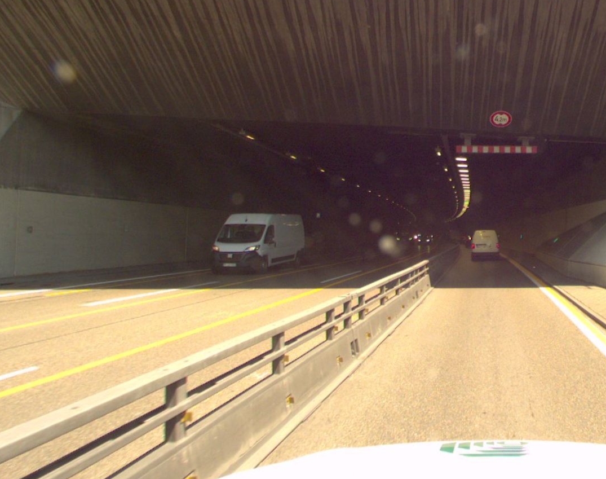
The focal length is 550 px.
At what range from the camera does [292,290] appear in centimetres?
1654

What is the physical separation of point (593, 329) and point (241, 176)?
108ft

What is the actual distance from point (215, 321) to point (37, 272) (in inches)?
578

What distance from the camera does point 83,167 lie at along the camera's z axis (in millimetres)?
25657

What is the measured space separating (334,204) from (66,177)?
41.0m

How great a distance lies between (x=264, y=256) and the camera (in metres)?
23.6

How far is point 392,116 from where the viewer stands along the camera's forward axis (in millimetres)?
18731

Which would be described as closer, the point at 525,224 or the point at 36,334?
the point at 36,334

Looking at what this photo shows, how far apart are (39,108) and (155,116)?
12.5 ft

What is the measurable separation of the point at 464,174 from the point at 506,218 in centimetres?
3303

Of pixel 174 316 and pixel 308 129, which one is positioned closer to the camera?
pixel 174 316

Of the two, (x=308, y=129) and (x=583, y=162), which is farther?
(x=583, y=162)

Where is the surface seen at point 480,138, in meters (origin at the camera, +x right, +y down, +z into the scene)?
(6.60, -3.76, 19.63)

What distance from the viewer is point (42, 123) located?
2363 cm

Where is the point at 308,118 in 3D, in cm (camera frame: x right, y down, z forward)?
(38, -414, 1976)

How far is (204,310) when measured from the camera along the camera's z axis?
12.9 m

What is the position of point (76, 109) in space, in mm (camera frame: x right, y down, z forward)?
(-7156, -4379, 22003)

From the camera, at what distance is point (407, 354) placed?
23.4 feet

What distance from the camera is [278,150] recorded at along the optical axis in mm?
26877

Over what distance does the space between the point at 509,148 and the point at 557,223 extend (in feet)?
46.1

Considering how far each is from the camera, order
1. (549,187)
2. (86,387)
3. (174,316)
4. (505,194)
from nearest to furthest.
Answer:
(86,387) < (174,316) < (549,187) < (505,194)

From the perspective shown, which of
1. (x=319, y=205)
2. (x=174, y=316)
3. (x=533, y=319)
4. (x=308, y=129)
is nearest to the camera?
(x=533, y=319)

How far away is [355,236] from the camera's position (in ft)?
254
